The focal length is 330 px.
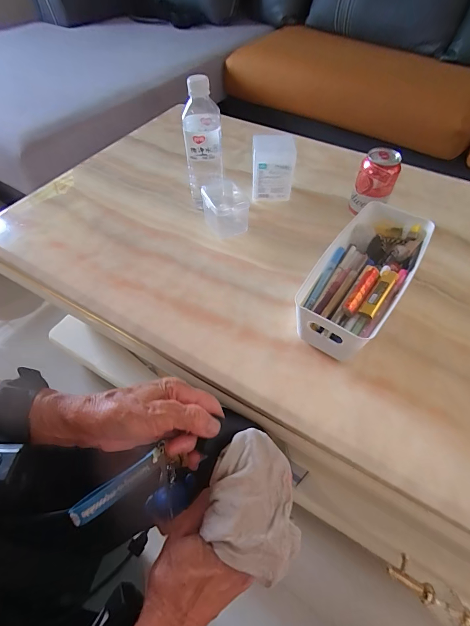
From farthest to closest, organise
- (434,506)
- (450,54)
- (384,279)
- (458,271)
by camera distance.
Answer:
(450,54) → (458,271) → (384,279) → (434,506)

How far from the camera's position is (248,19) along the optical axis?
4.674ft

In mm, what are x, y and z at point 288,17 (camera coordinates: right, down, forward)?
(250, -1392, 1559)

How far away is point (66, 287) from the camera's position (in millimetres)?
533

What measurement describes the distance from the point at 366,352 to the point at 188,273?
29.8 cm

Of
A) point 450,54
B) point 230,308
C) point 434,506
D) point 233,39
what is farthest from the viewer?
point 233,39

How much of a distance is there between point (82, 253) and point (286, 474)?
1.587ft

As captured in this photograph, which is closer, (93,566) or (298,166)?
(93,566)

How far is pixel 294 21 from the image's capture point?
5.275 ft

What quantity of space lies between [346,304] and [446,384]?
0.559 feet

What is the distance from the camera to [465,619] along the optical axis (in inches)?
18.89

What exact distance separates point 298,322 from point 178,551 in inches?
10.71

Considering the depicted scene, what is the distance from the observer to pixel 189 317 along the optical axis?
49.0 centimetres

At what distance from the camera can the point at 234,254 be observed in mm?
566

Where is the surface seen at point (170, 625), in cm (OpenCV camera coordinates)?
(-4.6, 22.5, 23.8)

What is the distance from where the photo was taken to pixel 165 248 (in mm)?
584

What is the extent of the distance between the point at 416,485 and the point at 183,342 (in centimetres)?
32.2

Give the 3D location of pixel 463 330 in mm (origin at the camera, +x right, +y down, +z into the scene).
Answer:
(331, 26, 481)

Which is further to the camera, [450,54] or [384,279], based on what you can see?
[450,54]

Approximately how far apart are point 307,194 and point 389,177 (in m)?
0.168

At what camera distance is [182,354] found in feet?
1.494

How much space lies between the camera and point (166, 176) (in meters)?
0.712

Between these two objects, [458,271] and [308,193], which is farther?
[308,193]
